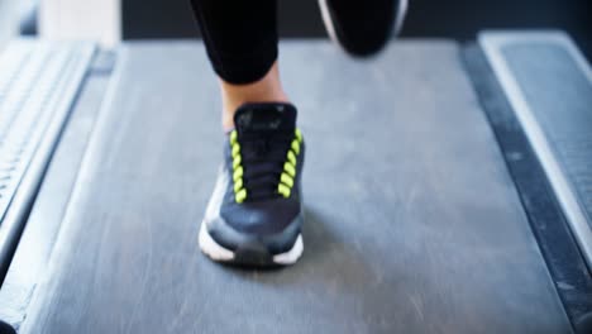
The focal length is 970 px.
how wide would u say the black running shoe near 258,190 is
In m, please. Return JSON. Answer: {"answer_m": 0.092}
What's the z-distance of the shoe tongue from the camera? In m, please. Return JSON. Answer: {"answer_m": 1.054}
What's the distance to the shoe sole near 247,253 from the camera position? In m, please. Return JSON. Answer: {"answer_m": 1.015}
